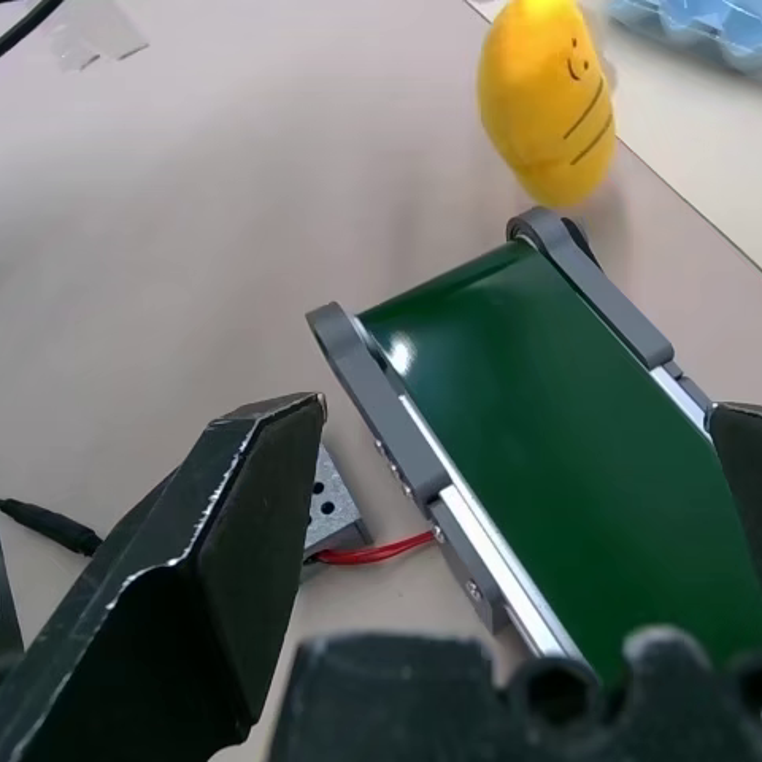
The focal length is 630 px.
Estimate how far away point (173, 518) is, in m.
0.061
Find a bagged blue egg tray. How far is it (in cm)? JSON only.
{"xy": [743, 32], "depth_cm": 41.3}
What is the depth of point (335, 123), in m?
0.411
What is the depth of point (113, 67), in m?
0.448
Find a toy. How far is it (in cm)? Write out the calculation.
Pixel: (542, 88)
Opposite edges: (480, 112), (608, 92)
Span in pixels = √((608 - 480)² + (112 - 92)²) = 130 px
Physical span ≈ 6.3 cm
Depth = focal length × physical span / span in pixels = 630 × 6.3 / 130 = 30.5 cm
